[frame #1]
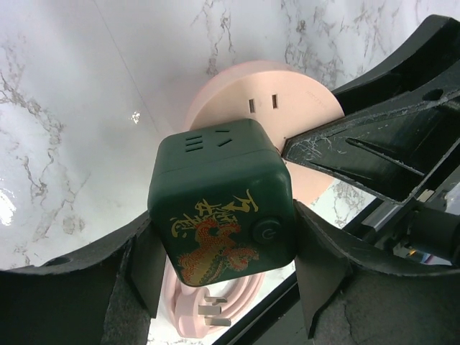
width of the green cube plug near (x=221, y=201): 5.4cm
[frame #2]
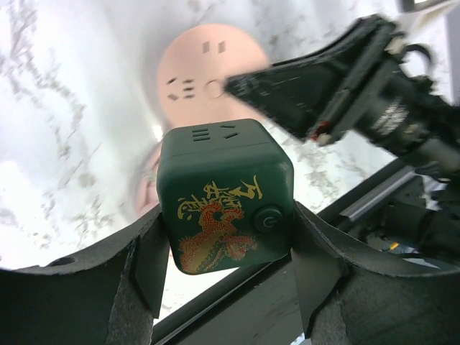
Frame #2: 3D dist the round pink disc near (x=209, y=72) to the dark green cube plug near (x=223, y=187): 15.5cm
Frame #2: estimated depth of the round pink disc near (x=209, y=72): 23.1cm
